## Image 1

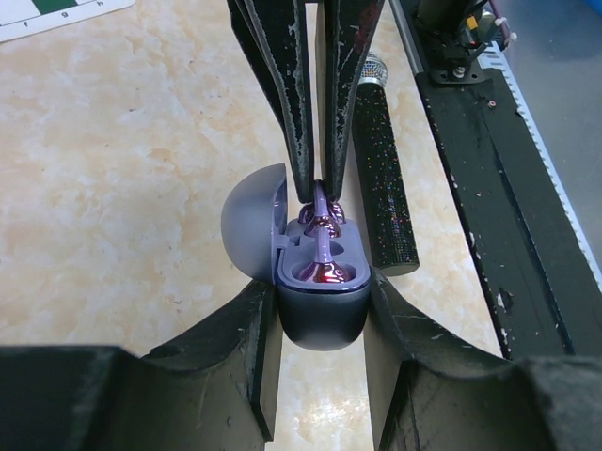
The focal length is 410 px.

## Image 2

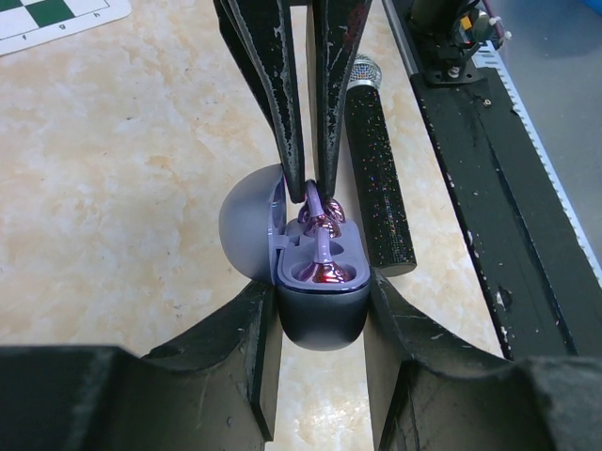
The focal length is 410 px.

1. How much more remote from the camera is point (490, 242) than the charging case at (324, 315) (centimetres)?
27.5 cm
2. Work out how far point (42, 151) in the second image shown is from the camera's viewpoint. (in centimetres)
37.1 cm
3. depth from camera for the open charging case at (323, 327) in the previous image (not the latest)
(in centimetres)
11.1 cm
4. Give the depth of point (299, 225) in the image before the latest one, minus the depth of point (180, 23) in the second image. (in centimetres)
-32.0 cm
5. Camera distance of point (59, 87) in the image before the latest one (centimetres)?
39.0 cm
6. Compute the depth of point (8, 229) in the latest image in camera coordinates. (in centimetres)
33.7 cm
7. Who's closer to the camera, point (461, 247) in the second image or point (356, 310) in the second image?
point (356, 310) in the second image
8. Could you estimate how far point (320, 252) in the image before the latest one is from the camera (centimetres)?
11.7 cm
